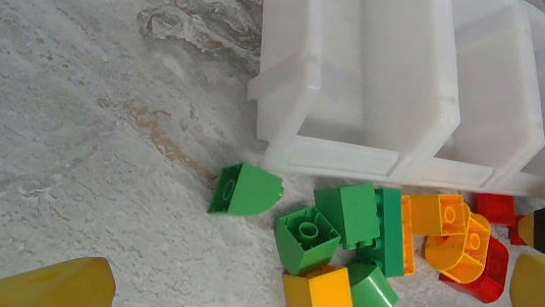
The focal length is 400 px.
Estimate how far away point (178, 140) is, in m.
0.248
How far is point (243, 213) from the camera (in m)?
0.231
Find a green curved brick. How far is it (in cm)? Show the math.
Position in the image: (246, 192)
Edges: (240, 216), (257, 167)
Size in the image = sqrt((257 - 240)^2 + (216 - 167)^2) = 52 px
Real size ≈ 3.0 cm
Depth = focal length * real size / size in the image = 400 * 3.0 / 52 = 23.1 cm
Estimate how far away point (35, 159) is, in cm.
20.4
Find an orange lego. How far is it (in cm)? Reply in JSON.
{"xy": [318, 297], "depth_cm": 24.8}
